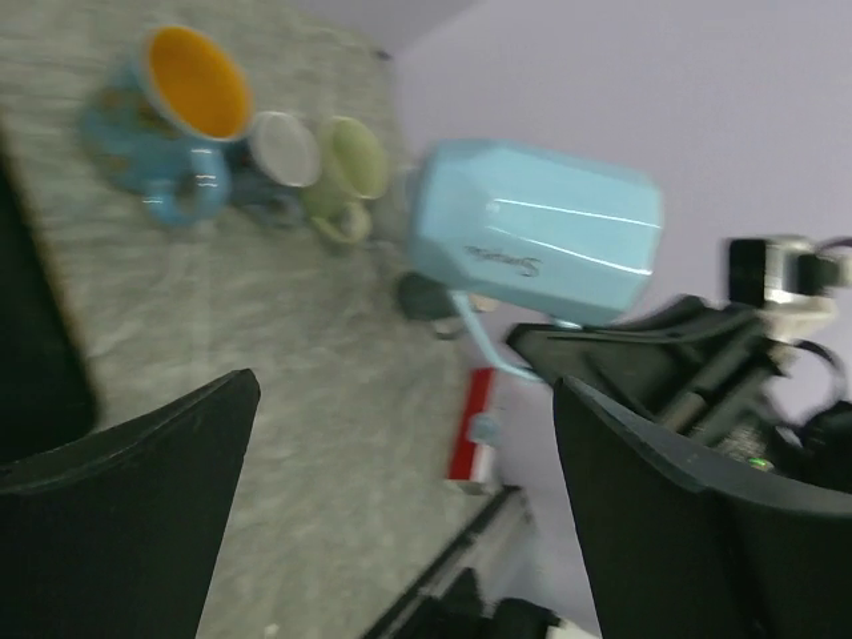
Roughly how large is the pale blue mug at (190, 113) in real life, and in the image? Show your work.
True span ≈ 13.2 cm
Edge pixels: (125, 189), (234, 63)
Span in the image = √((234 − 125)² + (189 − 63)²) = 167 px
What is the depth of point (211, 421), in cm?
11.8
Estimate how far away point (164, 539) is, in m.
0.098
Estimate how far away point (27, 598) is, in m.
0.067
